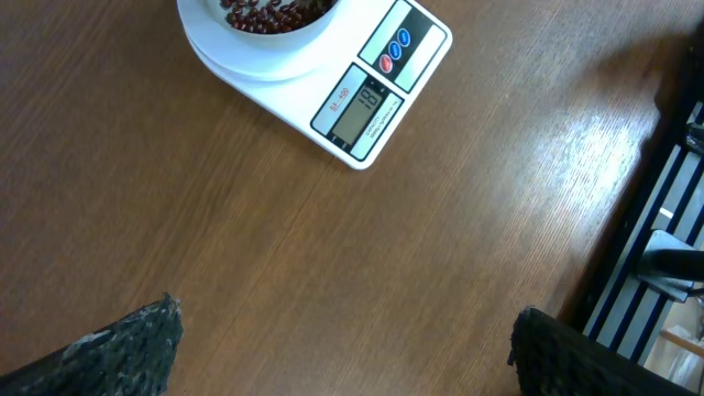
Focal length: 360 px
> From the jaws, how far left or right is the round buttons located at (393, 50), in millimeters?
35 mm right
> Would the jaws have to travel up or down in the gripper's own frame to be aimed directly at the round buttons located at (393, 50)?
up
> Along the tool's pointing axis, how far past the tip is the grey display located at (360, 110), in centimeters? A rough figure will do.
~24 cm
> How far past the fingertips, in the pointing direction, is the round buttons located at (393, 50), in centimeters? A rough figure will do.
~27 cm
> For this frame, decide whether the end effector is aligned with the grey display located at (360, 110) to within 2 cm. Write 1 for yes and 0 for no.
1
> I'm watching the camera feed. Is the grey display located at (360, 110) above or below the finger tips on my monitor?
above
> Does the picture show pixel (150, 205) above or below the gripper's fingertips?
above
